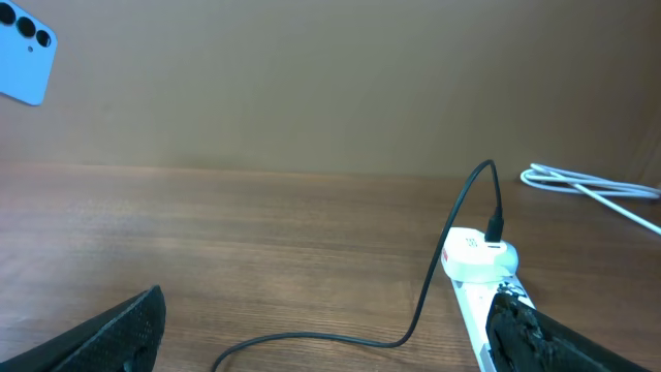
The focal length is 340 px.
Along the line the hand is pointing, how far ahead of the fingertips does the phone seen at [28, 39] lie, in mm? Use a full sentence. Counting only the direction the gripper points, the phone seen at [28, 39] is ahead of the jaw tips by 211 millimetres.
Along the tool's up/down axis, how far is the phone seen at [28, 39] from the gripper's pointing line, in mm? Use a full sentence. The up/down move of the end effector in its own frame that lines it up with the phone seen at [28, 39] is 66 millimetres up.
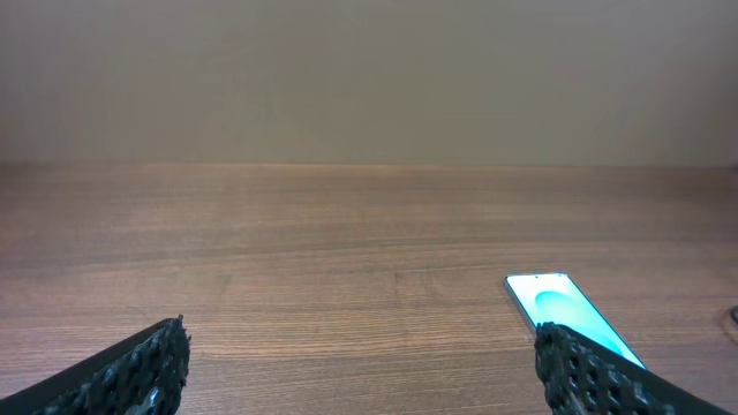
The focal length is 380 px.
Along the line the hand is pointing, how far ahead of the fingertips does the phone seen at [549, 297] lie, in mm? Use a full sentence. Counting only the direction the gripper points, the phone seen at [549, 297] is ahead of the jaw tips by 213 millimetres.
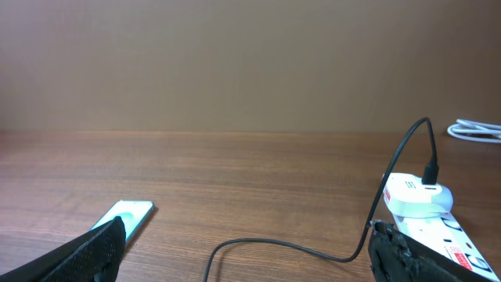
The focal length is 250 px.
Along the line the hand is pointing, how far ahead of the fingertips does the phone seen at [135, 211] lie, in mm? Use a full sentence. Counting only the direction the gripper points, the phone seen at [135, 211] is ahead of the jaw tips by 233 millimetres.
